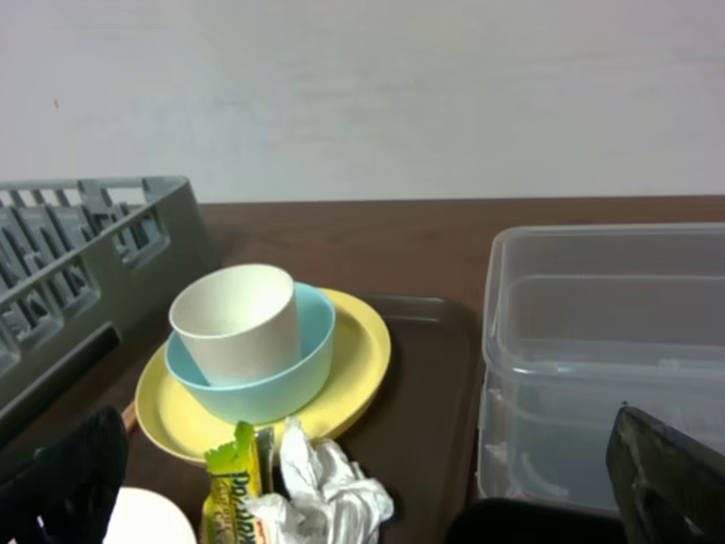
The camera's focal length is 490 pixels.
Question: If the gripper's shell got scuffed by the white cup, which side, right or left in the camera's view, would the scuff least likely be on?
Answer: Right

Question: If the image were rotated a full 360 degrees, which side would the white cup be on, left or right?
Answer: Left

